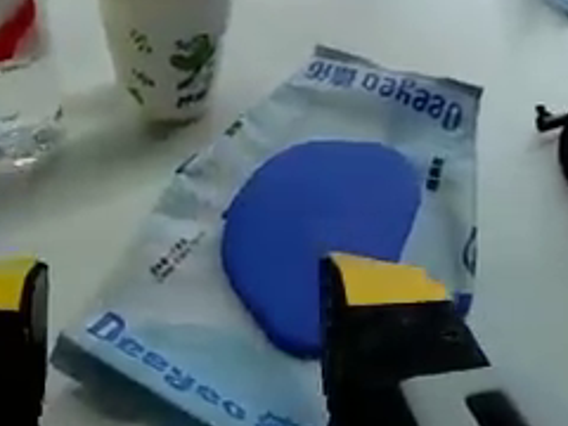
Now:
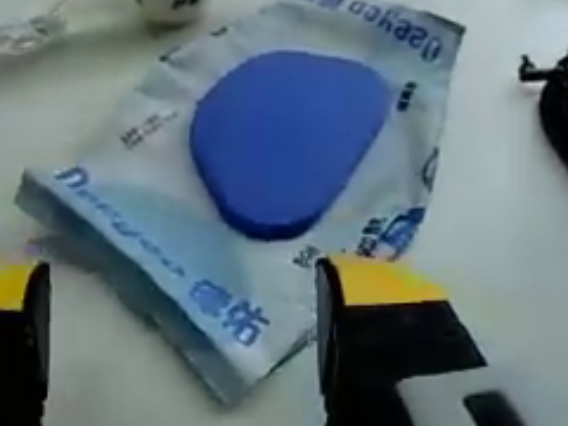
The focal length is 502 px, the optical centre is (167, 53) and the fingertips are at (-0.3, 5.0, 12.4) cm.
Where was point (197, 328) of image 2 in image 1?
out of view
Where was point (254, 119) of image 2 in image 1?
[285, 225]
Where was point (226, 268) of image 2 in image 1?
[285, 397]
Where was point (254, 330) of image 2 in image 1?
out of view
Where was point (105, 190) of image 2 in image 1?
[144, 335]
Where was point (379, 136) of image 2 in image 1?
[415, 222]
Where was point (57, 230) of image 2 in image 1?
[102, 388]
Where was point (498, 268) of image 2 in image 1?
[542, 333]
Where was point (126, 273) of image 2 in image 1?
out of view
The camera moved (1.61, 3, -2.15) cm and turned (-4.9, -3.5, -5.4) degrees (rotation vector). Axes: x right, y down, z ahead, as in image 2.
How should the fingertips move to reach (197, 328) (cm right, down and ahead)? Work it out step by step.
In image 1: out of view, so can't triangulate
Estimated depth ≈ 13.8 cm
Right of the camera ≈ 0.9 cm
Down from the camera ≈ 8.5 cm
Offset = (right, down, depth) - fingertips = (0.9, 8.5, 13.8) - (-0.3, 5.0, 12.4) = (1.2, 3.5, 1.4) cm
Between the fingers? no
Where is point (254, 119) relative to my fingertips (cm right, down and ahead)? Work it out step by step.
In image 1: (285, 225)
Lens distortion: too large to triangulate
Estimated depth ≈ 21.0 cm
Right of the camera = (x - centre x) * depth / focal length = (254 - 167) * 21.0 / 502 = 3.6 cm
Down from the camera = (y - centre y) * depth / focal length = (119 - 53) * 21.0 / 502 = 2.8 cm
Offset = (right, down, depth) - fingertips = (3.6, 2.8, 21.0) - (-0.3, 5.0, 12.4) = (3.9, -2.2, 8.6) cm
Between the fingers? no
